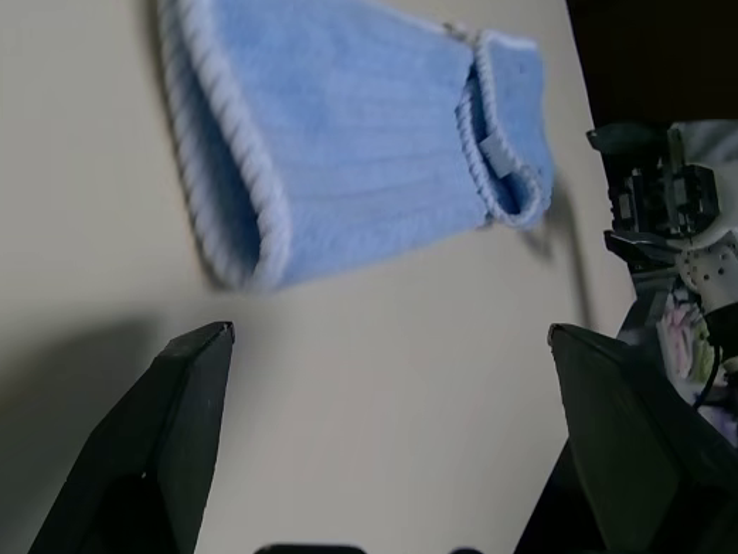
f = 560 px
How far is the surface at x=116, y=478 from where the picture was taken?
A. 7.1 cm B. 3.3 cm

A

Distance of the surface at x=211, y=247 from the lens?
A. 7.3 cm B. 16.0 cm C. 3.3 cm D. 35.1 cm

B

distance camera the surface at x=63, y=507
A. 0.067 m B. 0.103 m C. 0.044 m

A

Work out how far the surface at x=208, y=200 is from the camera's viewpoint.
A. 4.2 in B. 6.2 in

B

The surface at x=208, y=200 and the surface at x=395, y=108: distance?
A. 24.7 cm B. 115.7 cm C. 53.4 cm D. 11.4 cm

D

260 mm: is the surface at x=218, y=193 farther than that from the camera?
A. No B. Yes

A

